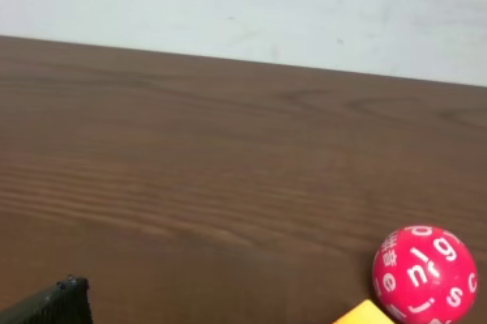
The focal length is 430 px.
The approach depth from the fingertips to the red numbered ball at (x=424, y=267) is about 0.121 m.
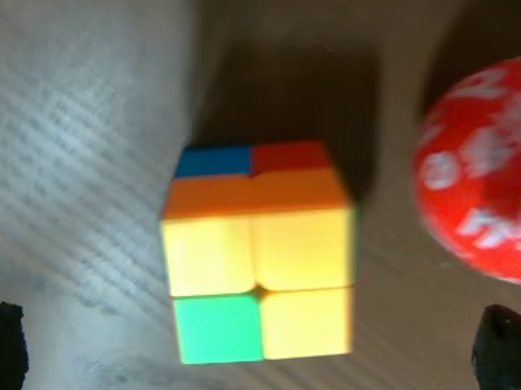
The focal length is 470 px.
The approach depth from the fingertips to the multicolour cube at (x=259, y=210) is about 0.033 m.
